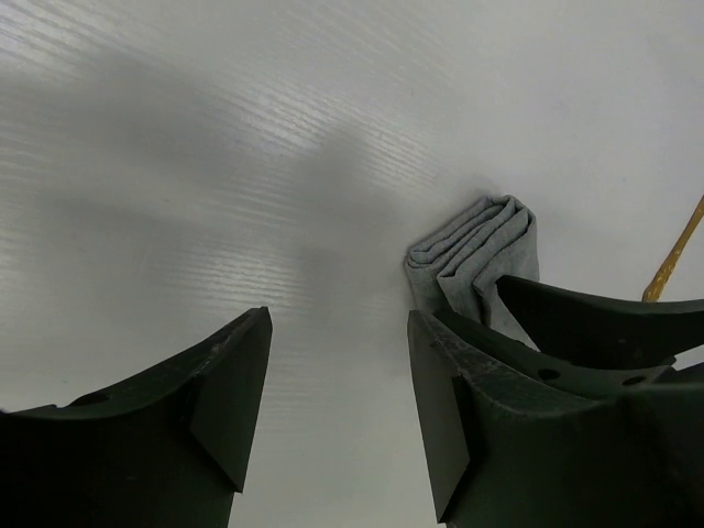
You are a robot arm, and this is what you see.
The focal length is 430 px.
farther of the surface at [263, 366] and the surface at [404, 323] = the surface at [404, 323]
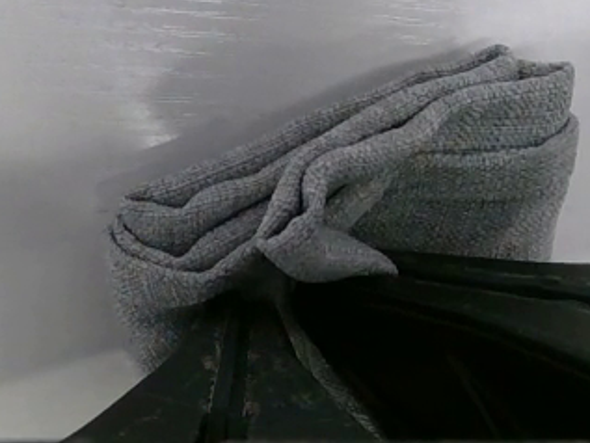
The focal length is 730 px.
farther of the surface at [432, 241] and the surface at [412, 375] = the surface at [432, 241]
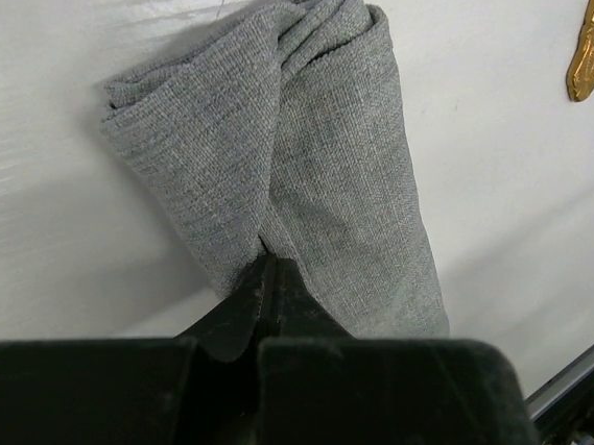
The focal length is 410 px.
farther of the surface at [535, 415] and the surface at [95, 273] = the surface at [535, 415]
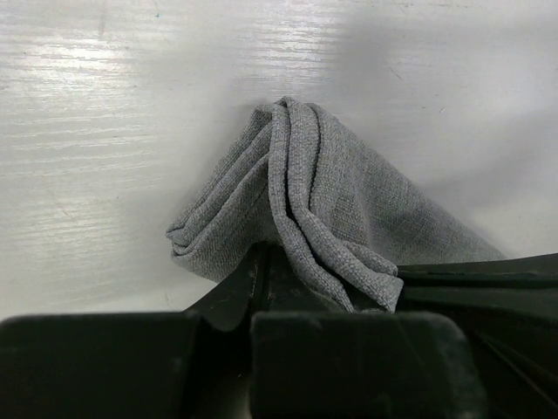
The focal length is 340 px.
farther of the surface at [244, 237] and the surface at [325, 165] = the surface at [244, 237]
